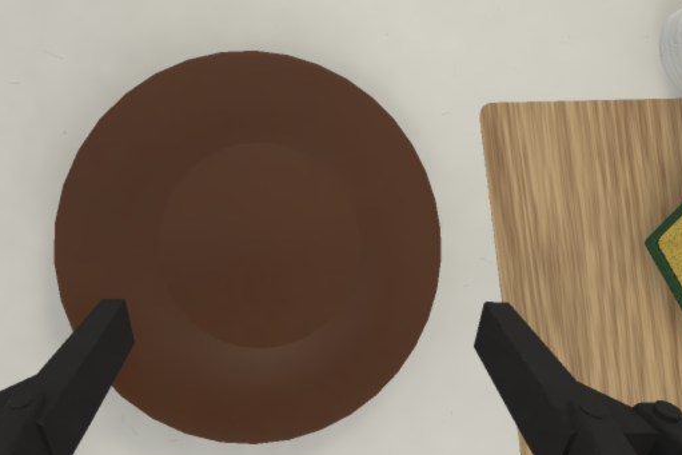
tool tip to the plate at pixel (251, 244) along axis = 2.0 inches
gripper tip distance to the spot at pixel (458, 44) = 6.7 inches
hand-frame displacement to the spot at pixel (483, 434) = right: 3.6 inches, down: 3.8 inches, forward: 1.6 inches
the spot at pixel (34, 250) ahead of fingertips along the gripper's pointing direction = 1.2 inches
